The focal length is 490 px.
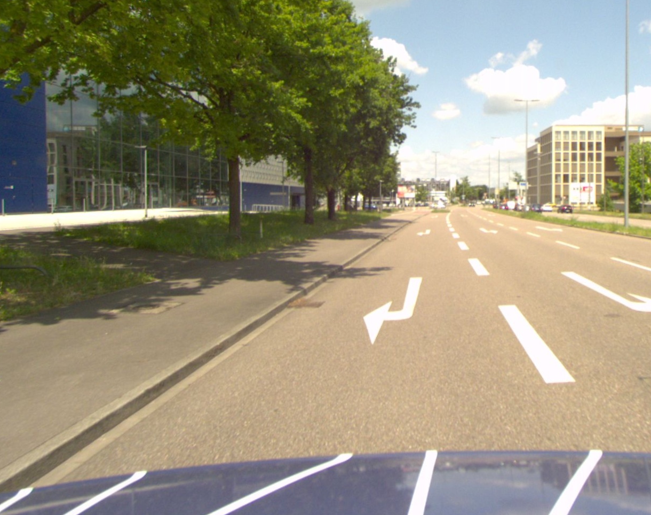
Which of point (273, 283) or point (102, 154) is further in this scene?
point (102, 154)

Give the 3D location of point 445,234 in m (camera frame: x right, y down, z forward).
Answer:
(6.87, -1.28, 26.27)

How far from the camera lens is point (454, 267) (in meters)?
12.6

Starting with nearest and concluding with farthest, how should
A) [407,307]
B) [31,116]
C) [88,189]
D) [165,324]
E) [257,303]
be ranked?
[165,324] < [407,307] < [257,303] < [31,116] < [88,189]

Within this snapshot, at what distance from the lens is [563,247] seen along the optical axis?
51.6 feet

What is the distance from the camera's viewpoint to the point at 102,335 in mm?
6976

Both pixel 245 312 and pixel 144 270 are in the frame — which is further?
pixel 144 270

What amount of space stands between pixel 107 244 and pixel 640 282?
15031 millimetres

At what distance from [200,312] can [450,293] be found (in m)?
4.20

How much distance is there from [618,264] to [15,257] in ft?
48.5

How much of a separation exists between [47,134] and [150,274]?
27.2 meters

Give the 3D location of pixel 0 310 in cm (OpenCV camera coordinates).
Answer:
(-451, 70, 841)

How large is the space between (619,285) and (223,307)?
7.13 metres

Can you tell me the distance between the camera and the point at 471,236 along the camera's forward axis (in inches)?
919

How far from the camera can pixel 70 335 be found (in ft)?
23.1

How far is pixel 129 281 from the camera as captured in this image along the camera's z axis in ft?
34.9

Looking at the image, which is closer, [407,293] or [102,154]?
[407,293]

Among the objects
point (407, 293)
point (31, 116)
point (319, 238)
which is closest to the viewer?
point (407, 293)

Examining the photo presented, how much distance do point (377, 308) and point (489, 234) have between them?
1764cm

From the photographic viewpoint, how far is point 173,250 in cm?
1487

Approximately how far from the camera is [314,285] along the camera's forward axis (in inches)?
409

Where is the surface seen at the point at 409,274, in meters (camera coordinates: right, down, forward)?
(2.12, 0.40, 11.68)

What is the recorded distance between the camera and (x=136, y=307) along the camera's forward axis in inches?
339
